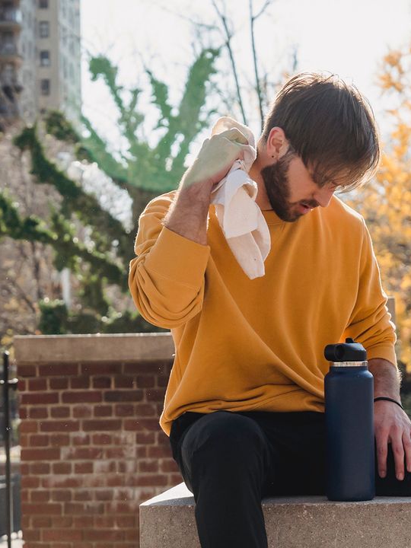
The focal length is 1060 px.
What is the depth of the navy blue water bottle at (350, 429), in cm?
249.8
